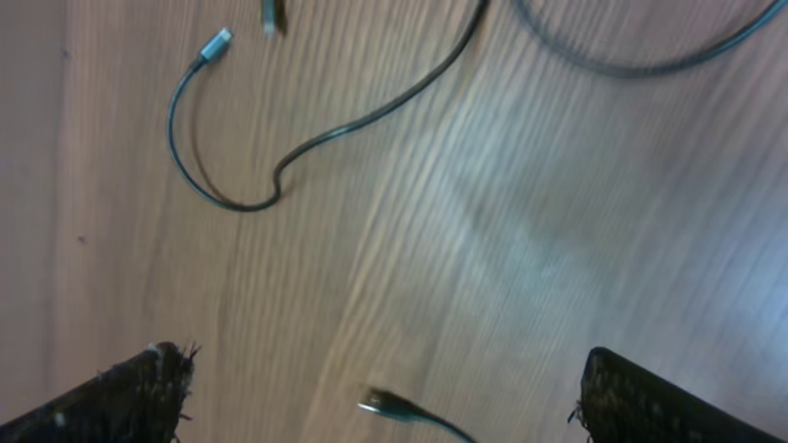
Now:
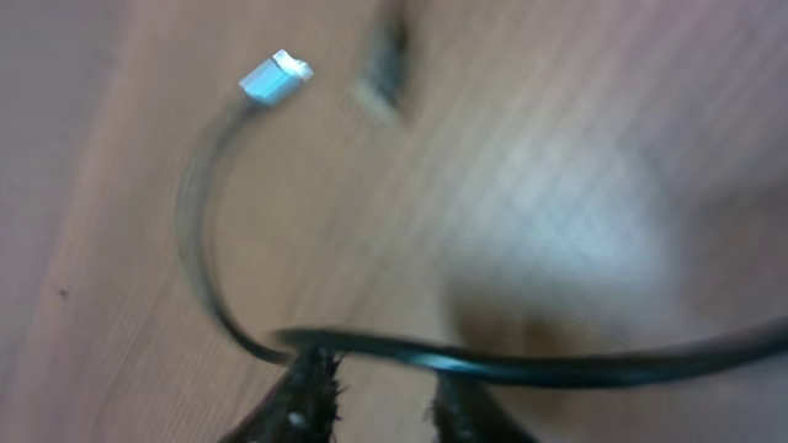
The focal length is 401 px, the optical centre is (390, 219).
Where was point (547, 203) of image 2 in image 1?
[366, 58]
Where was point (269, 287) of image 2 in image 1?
[243, 155]
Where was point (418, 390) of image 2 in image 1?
[334, 169]
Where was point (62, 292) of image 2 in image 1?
[80, 238]
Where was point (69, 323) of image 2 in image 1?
[97, 251]
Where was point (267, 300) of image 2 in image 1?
[244, 163]
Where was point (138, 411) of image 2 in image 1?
[175, 276]
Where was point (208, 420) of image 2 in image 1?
[226, 251]
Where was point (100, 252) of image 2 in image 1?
[110, 190]
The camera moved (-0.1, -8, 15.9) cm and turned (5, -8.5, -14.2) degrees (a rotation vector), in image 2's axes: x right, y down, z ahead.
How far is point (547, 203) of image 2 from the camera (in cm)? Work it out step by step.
Same point in image 1: (366, 58)
Lens distortion: small
Corrected for the turn = (366, 58) rotated by (-5, 8.5, 14.2) degrees = (460, 102)
Disparity in y = 102 − 203 = -101 px
Pixels from centre = 102 − 219 = -117 px
Depth = (focal length × move down − pixels from centre × move ahead) / disparity = (401 × (-8) − (-117) × 15.9) / (-101) = (-3208 − (-1860.3)) / (-101) = -1347.7 / (-101) = 13.3 cm
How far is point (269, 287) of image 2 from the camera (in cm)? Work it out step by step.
Same point in image 1: (243, 155)
Lens distortion: small
Corrected for the turn = (243, 155) rotated by (-5, 8.5, 14.2) degrees = (323, 167)
Disparity in y = 167 − 287 = -120 px
Pixels from centre = 167 − 219 = -52 px
Depth = (focal length × move down − pixels from centre × move ahead) / disparity = (401 × (-8) − (-52) × 15.9) / (-120) = (-3208 − (-826.8)) / (-120) = -2381.2 / (-120) = 19.8 cm
